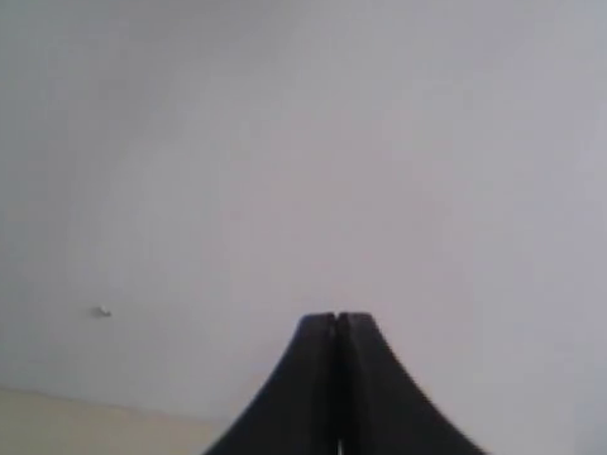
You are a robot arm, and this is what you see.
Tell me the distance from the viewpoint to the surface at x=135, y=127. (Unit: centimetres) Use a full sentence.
The camera's distance to the surface at x=135, y=127 comes out to 64.3 centimeters.
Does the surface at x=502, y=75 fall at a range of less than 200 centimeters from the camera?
yep
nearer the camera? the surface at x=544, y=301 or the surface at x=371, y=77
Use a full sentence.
Between the surface at x=371, y=77 and the surface at x=544, y=301, the nearer to the camera turns out to be the surface at x=371, y=77.
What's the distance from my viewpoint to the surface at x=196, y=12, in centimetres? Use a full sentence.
The surface at x=196, y=12 appears at a camera distance of 61.0 centimeters.
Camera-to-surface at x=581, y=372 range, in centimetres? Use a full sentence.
The surface at x=581, y=372 sits 96.1 centimeters from the camera.
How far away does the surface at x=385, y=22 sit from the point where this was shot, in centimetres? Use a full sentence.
The estimated depth of the surface at x=385, y=22 from the camera is 66.6 centimeters.
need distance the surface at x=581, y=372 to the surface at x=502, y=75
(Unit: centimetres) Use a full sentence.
distance from the surface at x=581, y=372 to the surface at x=502, y=75 is roughly 50.4 centimeters
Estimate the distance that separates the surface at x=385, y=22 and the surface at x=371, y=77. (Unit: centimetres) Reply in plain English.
Straight-line distance, the surface at x=385, y=22 to the surface at x=371, y=77: 6.1 centimeters.
